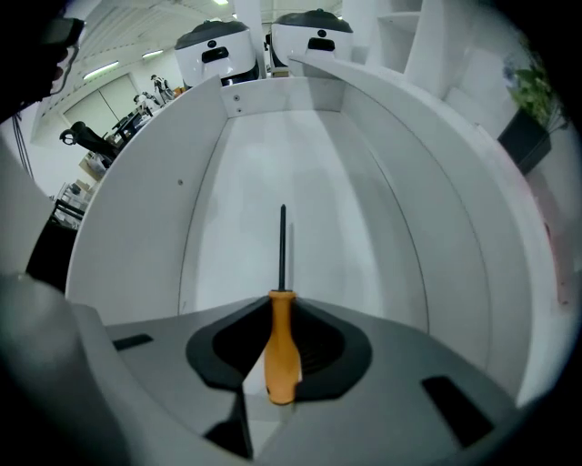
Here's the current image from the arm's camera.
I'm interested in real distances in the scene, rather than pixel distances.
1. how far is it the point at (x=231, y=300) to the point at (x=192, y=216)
The point at (x=231, y=300) and the point at (x=192, y=216) sit about 0.136 meters from each other.
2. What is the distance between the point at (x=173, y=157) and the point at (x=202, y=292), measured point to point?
Going straight from the point at (x=173, y=157) to the point at (x=202, y=292) covers 0.179 meters.
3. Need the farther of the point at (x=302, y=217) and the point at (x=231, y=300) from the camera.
Of the pair the point at (x=302, y=217) and the point at (x=231, y=300), the one farther out is the point at (x=302, y=217).
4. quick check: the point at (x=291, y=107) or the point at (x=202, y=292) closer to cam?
Of the point at (x=202, y=292) and the point at (x=291, y=107), the one nearer the lens is the point at (x=202, y=292).
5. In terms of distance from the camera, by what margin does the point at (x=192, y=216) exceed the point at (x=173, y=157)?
With the point at (x=173, y=157) set to zero depth, the point at (x=192, y=216) sits at 0.045 meters.
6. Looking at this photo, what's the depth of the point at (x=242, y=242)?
The distance between the lens and the point at (x=242, y=242) is 0.162 meters.
